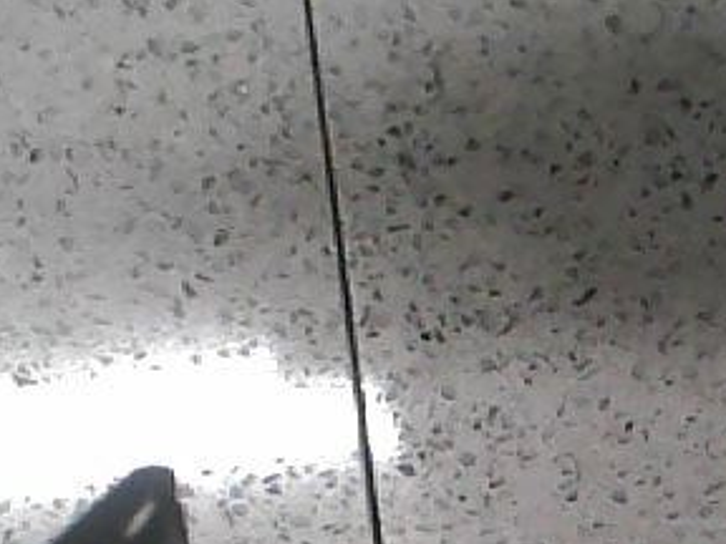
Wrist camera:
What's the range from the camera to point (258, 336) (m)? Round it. approximately 0.22 metres
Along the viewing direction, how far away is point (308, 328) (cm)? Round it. approximately 22 centimetres
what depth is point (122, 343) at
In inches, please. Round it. approximately 9 inches
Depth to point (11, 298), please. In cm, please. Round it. approximately 23 centimetres
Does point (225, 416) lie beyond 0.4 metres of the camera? no
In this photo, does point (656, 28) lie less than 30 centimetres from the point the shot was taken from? yes
